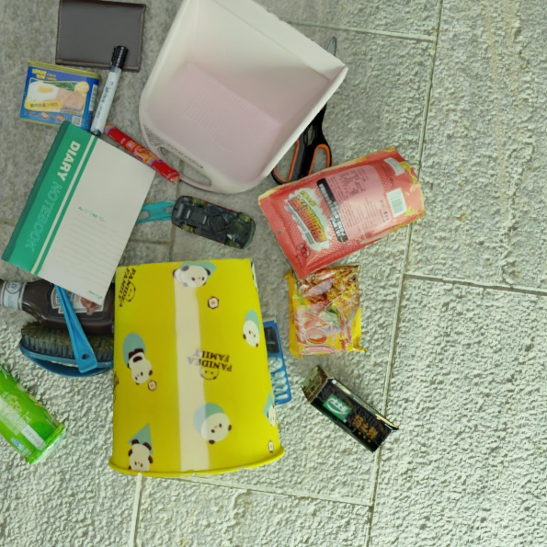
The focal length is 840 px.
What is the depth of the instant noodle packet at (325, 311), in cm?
118.1
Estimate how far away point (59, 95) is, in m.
1.145
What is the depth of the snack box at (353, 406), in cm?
114.1
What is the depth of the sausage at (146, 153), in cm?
117.9
